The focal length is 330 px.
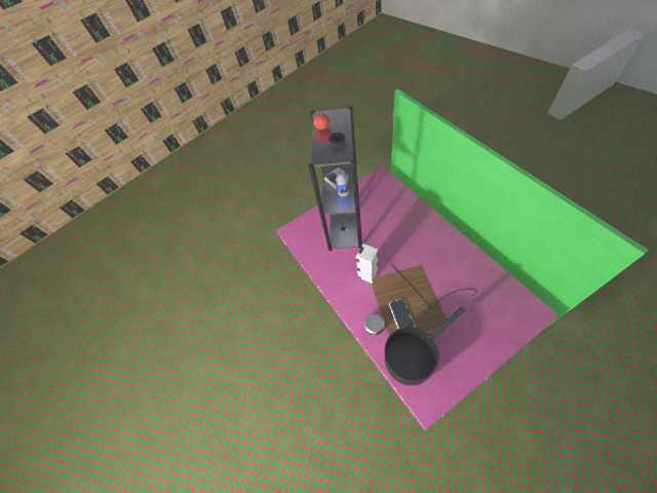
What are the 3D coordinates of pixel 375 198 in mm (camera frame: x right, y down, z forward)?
(253, -259, 1803)

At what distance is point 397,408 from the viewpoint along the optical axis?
6.434 ft

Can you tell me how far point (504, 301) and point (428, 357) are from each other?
419mm

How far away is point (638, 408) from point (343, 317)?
5.769ft

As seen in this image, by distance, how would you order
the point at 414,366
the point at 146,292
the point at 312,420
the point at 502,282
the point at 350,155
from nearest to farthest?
the point at 350,155 → the point at 414,366 → the point at 502,282 → the point at 312,420 → the point at 146,292

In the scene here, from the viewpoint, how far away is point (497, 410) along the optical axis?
1893 millimetres

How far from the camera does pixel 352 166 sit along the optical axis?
1.18 m

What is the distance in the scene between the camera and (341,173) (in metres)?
1.37

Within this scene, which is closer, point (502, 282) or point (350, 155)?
point (350, 155)

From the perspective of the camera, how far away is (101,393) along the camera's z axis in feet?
7.30

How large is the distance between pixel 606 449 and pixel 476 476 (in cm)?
68.9

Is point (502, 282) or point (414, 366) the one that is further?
point (502, 282)

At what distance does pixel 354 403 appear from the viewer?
6.575 ft

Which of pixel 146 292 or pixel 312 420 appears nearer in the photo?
pixel 312 420

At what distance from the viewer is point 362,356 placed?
84.33 inches

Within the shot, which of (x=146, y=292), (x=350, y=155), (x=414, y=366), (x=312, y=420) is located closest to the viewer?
(x=350, y=155)

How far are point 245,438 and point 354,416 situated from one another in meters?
0.66

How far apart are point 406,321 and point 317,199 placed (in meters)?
0.64

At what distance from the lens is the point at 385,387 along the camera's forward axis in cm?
202.8

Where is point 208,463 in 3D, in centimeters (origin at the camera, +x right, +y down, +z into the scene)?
(-69.4, 126.1, 192.9)

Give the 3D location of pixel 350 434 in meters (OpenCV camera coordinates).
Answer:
(0.127, 1.087, 1.918)

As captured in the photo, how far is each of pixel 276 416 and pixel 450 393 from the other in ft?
3.89

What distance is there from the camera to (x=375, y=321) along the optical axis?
4.607ft
